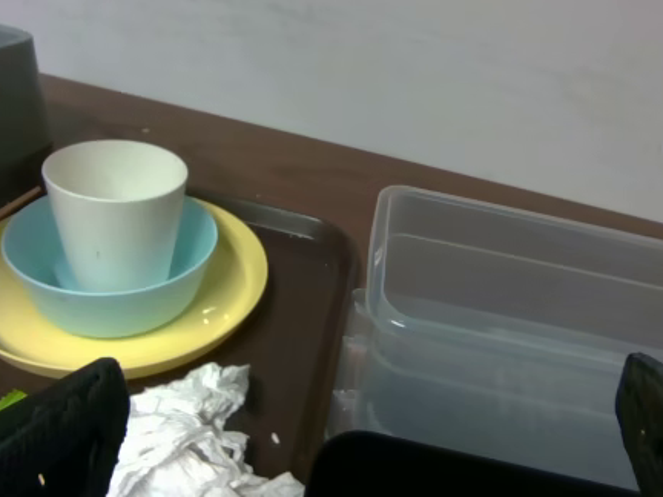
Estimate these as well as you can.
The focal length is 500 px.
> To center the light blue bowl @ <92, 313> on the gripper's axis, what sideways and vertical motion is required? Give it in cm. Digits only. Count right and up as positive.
-14.9, -8.9
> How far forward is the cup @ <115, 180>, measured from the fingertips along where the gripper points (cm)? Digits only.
21.2
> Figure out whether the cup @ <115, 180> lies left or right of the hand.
left
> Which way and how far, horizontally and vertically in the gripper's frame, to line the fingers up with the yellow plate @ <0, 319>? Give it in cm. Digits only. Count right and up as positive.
-20.9, -10.0
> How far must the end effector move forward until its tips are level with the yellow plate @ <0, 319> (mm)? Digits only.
161
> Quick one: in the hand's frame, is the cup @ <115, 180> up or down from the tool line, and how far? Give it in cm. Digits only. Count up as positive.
-3.3
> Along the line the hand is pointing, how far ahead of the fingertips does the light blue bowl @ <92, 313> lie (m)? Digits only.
0.153
